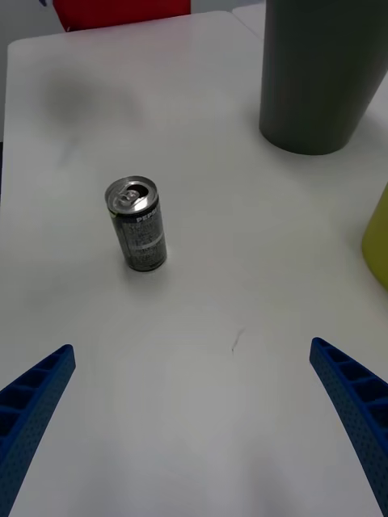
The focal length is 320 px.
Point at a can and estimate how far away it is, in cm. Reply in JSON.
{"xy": [133, 208], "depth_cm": 29.9}
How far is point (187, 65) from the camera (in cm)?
69.0
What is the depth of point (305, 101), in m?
0.436
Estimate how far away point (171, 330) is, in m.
0.334
